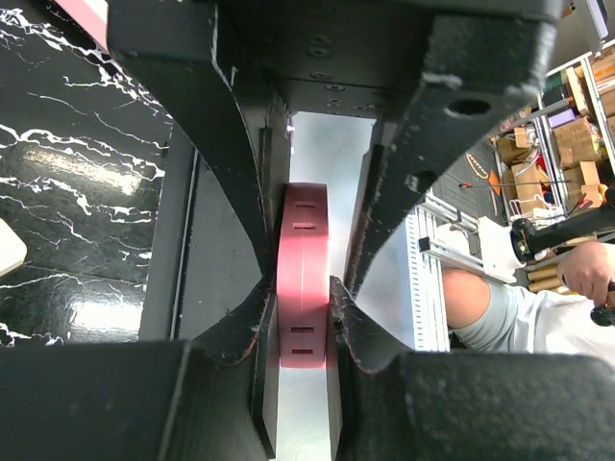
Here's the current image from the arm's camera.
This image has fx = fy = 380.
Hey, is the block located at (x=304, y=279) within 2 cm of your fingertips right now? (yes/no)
No
